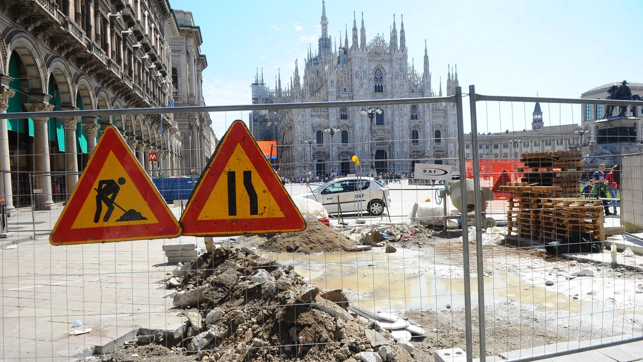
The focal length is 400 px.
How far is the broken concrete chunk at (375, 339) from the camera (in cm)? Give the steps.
Edges: (365, 328), (388, 344)
Actual size ≈ 26.0 cm
Size in pixels = sqrt((388 - 365)^2 + (344 - 328)^2) = 28 px
Distance from the camera = focal length * actual size / size in pixels = 400 * 26.0 / 28 = 371.4 cm
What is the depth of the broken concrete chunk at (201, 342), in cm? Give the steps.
Edges: (188, 350), (208, 333)
Actual size ≈ 24.4 cm
Size in pixels = sqrt((208 - 188)^2 + (350 - 333)^2) = 26 px
Distance from the camera = focal length * actual size / size in pixels = 400 * 24.4 / 26 = 375.4 cm
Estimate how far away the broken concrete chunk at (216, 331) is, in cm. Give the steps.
Edges: (207, 327), (226, 333)
Actual size ≈ 18.9 cm
Size in pixels = sqrt((226 - 207)^2 + (333 - 327)^2) = 20 px
Distance from the camera = focal length * actual size / size in pixels = 400 * 18.9 / 20 = 378.0 cm
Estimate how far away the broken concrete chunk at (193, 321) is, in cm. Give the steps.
Edges: (186, 310), (200, 330)
Actual size ≈ 24.6 cm
Size in pixels = sqrt((200 - 186)^2 + (330 - 310)^2) = 24 px
Distance from the camera = focal length * actual size / size in pixels = 400 * 24.6 / 24 = 410.0 cm
